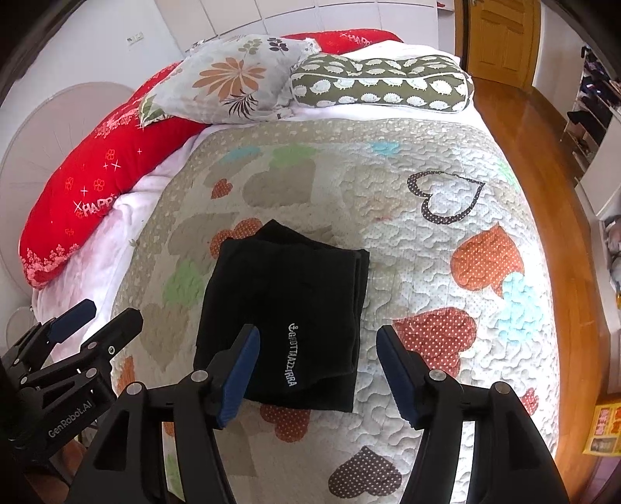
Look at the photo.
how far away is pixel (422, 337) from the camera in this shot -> 233 millimeters
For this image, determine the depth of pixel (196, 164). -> 475 millimeters
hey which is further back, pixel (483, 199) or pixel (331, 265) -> pixel (483, 199)
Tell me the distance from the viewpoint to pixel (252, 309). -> 241 millimeters
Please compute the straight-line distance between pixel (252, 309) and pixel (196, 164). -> 428 millimeters
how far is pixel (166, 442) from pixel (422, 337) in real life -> 384 millimeters
